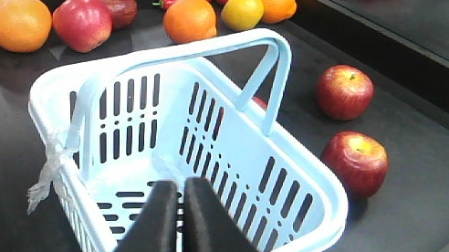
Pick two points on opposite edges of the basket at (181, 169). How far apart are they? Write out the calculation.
True size ≈ 23.3 cm
Opposite edges: (58, 193), (303, 146)
Apparent size = √((303 - 58)² + (193 - 146)²) = 249 px
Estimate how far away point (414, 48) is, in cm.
75.8
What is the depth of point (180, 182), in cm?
53.4
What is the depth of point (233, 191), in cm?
47.8
